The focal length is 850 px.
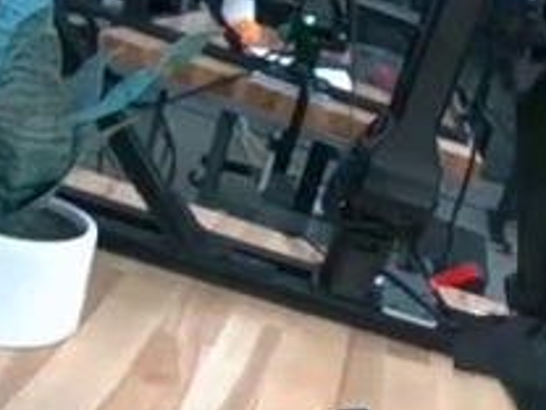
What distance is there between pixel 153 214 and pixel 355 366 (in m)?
0.221

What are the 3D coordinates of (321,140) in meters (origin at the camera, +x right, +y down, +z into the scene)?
(0.101, -0.124, 1.729)

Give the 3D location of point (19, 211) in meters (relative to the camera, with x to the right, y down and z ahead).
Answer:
(-0.152, 0.006, 0.583)

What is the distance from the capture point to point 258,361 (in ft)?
2.131

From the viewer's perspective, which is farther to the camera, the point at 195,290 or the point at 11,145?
the point at 195,290

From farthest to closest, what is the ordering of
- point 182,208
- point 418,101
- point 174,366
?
point 182,208 → point 418,101 → point 174,366

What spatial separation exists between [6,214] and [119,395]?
13.3cm

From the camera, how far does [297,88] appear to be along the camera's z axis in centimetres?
180.2

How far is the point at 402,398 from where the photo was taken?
25.67 inches

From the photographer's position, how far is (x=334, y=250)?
0.756 metres

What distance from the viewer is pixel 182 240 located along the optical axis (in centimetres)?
77.4

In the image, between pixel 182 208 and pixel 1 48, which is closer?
pixel 1 48

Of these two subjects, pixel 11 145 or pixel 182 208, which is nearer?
pixel 11 145

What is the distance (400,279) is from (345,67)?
49.70 inches

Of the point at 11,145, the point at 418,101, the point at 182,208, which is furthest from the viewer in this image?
the point at 182,208

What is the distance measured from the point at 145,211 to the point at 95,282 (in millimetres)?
115

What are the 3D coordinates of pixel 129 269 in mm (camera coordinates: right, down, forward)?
(-113, 55, 746)

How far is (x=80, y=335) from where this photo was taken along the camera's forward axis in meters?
0.618

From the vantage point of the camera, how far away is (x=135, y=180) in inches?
30.16

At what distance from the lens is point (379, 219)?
2.432 feet

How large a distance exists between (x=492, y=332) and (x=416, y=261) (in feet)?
1.371

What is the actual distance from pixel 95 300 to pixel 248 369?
0.126m

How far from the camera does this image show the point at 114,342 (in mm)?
623
